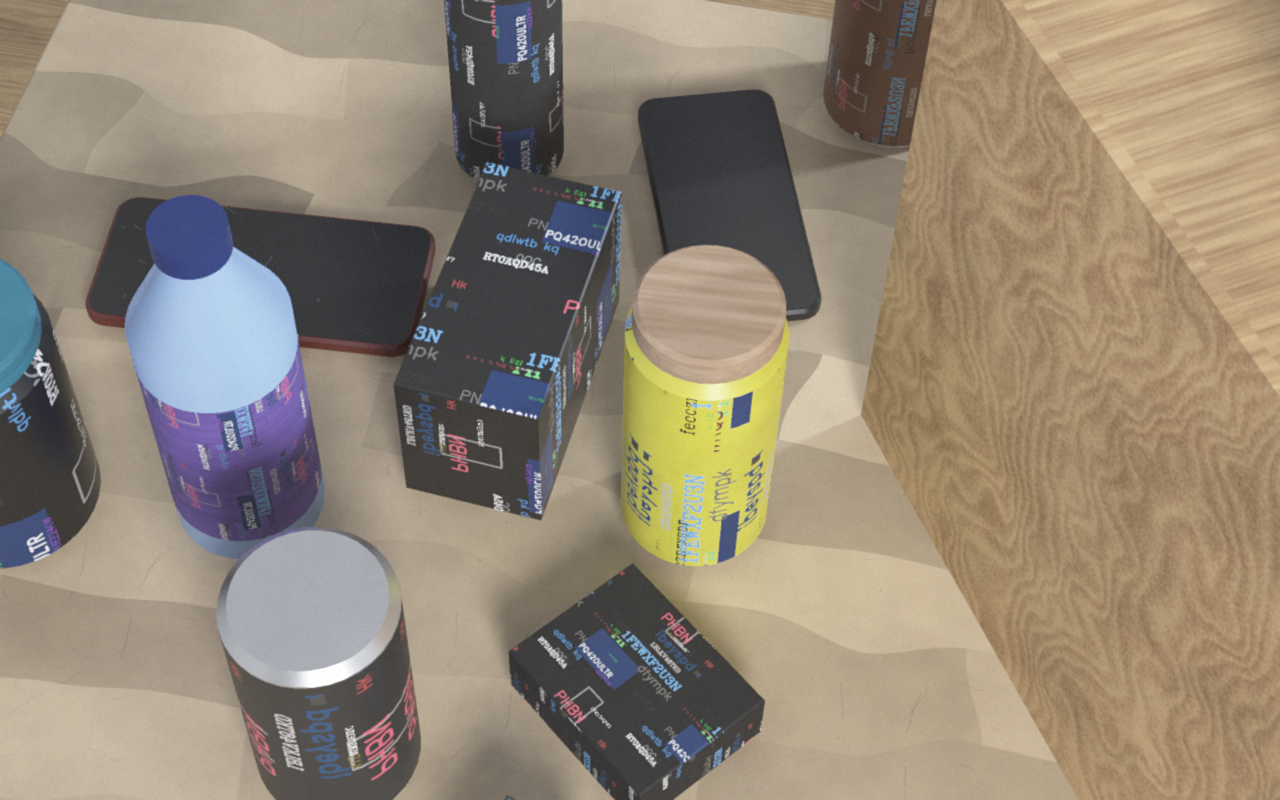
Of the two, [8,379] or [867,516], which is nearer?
[8,379]

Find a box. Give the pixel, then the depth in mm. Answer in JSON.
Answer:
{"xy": [510, 341], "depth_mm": 890}

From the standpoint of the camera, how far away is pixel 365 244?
1.009 meters

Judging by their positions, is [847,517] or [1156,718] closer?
[1156,718]

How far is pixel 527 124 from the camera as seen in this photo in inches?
39.40

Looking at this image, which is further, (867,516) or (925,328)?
(867,516)

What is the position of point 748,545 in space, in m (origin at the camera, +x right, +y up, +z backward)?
(0.046, -0.062, -0.919)

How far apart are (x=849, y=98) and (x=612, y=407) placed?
7.95 inches

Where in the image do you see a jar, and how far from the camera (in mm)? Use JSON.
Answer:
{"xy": [701, 403], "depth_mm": 816}

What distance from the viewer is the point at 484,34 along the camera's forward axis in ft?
3.121

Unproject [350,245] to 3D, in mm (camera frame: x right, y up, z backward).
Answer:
(-136, 72, -1008)

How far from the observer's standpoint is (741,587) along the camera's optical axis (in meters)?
0.916

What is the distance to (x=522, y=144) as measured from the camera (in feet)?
3.315

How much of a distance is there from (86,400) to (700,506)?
0.290 metres

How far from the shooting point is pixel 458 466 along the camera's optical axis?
914mm

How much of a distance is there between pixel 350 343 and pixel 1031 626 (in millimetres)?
333

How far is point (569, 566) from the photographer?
3.018ft

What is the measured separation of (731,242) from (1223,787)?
0.381 meters

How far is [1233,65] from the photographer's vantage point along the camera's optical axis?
0.698 metres
